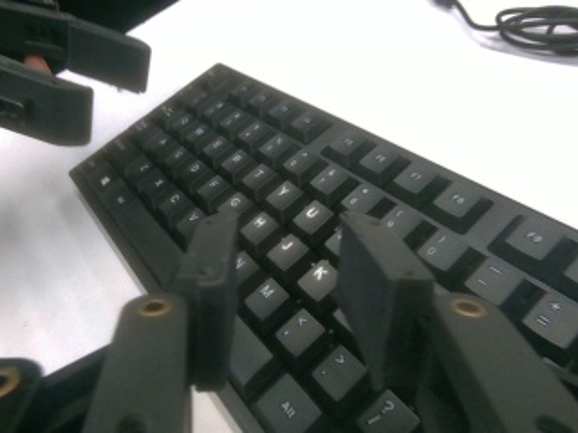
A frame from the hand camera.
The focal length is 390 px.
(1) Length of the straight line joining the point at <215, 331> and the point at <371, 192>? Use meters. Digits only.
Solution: 0.112
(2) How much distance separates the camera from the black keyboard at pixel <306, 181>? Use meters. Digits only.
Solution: 0.185
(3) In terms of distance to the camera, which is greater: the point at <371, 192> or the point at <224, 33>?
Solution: point at <224, 33>
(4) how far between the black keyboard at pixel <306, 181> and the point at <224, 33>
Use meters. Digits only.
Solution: 0.224
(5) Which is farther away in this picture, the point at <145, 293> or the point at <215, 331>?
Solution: point at <145, 293>
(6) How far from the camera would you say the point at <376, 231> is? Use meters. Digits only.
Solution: 0.092
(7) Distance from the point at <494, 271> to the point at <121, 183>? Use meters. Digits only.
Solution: 0.184
